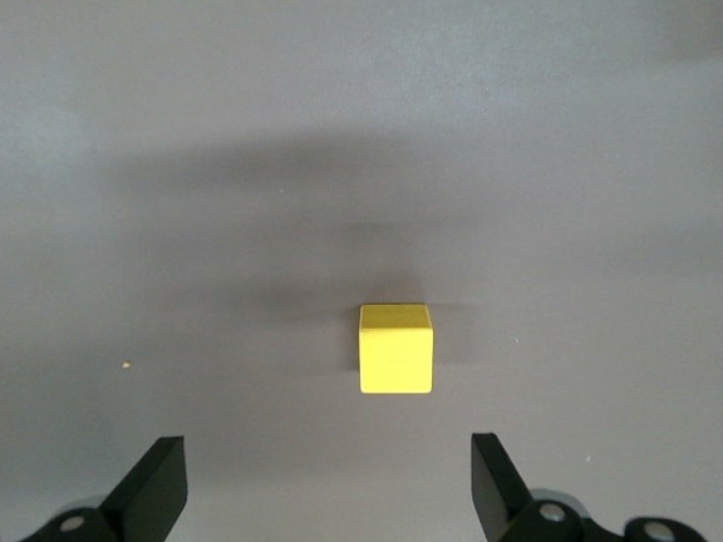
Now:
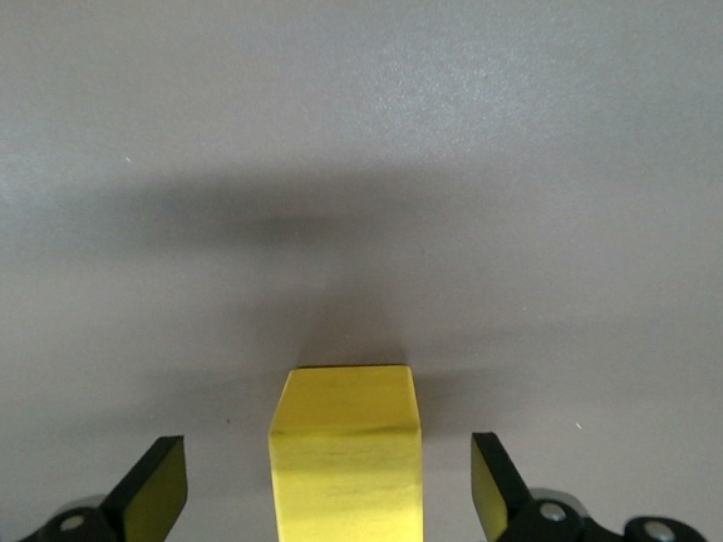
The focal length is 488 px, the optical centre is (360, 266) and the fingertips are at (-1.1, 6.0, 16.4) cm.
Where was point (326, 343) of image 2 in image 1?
[381, 289]
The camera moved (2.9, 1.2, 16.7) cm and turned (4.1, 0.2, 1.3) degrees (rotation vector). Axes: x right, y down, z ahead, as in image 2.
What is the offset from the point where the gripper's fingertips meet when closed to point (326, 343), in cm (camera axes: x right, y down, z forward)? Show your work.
Match in image 1: (381, 289)
Lens distortion: small
Without the rotation = (381, 289) rotated by (-4.1, -0.2, -1.3) degrees = (380, 324)
Shift in x = 380 - 326 = 54 px
Pixels from centre = 380 - 360 = 20 px
Depth = (focal length * move right - pixels from centre * move ahead) / shift = (488 * 2.9 - 20 * 16.7) / 54 = (1415.2 - 334) / 54 = 1081.2 / 54 = 20.0 cm
Right of the camera = (x - centre x) * depth / focal length = (326 - 360) * 20.0 / 488 = -1.4 cm
Down from the camera = (y - centre y) * depth / focal length = (343 - 266) * 20.0 / 488 = 3.2 cm
From the fingertips = (right, down, depth) - fingertips = (-1.4, 3.2, 20.0) - (-1.1, 6.0, 16.4) = (-0.3, -2.8, 3.6) cm
Is that point where the fingertips would close? no
